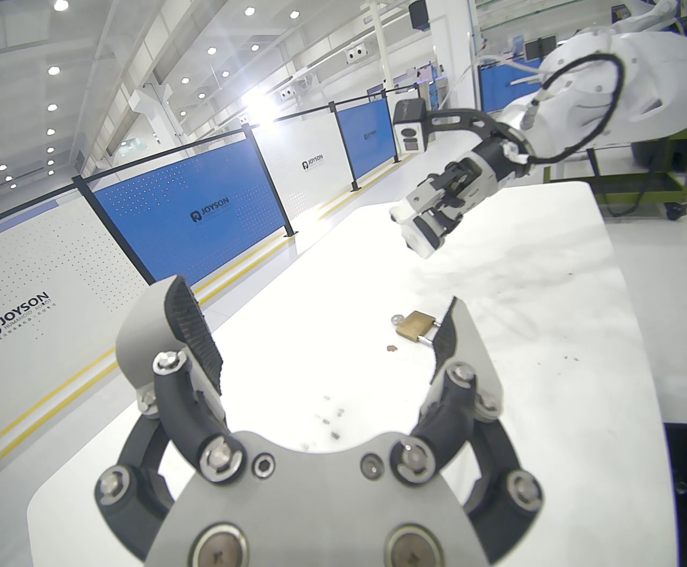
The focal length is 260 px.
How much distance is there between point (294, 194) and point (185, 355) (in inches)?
115.69

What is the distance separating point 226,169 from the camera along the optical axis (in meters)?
2.22

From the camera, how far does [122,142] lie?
4.42m

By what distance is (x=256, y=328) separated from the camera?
18.27 inches

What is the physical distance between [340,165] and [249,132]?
132.1 cm

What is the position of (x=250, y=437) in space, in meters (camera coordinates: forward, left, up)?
(0.064, 0.019, -0.038)

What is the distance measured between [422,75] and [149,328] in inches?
237.25

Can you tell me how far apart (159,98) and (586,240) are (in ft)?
19.02

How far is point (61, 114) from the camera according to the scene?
376.4 cm

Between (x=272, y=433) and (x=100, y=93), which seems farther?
(x=100, y=93)

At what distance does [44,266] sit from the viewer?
1420 millimetres

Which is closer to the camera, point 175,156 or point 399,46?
point 175,156

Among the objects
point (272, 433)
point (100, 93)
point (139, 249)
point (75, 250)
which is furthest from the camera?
point (100, 93)

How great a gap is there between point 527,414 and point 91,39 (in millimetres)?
5474

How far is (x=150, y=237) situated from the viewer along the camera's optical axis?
1.84 meters

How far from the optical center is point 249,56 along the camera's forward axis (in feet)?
15.69

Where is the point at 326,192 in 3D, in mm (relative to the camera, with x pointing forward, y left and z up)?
(3192, -17, 1172)

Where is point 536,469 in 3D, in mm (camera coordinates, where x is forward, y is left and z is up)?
(181, -161, -139)

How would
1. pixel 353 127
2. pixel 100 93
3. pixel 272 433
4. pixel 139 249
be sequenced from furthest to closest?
1. pixel 100 93
2. pixel 353 127
3. pixel 139 249
4. pixel 272 433

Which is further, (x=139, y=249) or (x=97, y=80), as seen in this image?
(x=97, y=80)

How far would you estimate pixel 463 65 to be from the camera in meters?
4.14

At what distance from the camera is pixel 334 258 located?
0.61 metres

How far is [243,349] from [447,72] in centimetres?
593.1
